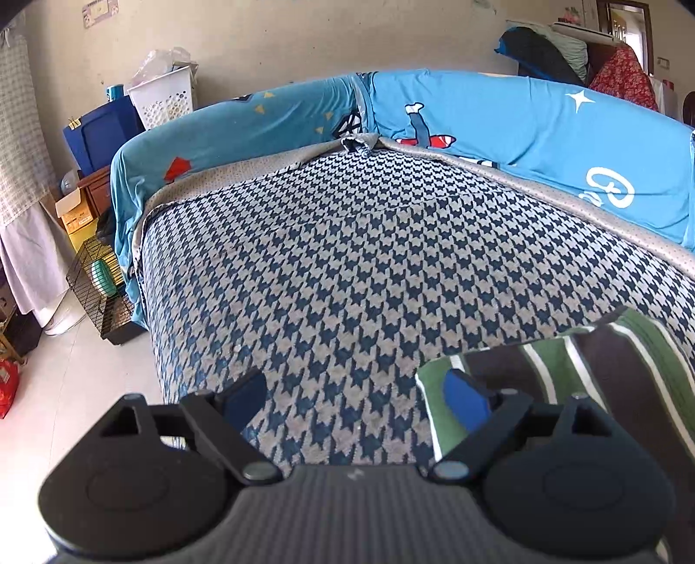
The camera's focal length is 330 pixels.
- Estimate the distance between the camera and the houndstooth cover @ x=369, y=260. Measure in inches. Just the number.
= 13.0
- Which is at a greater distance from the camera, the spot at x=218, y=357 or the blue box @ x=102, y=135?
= blue box @ x=102, y=135
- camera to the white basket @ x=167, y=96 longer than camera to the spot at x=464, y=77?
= yes
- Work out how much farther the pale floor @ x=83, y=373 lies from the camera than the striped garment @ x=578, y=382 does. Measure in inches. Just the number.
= 23.6
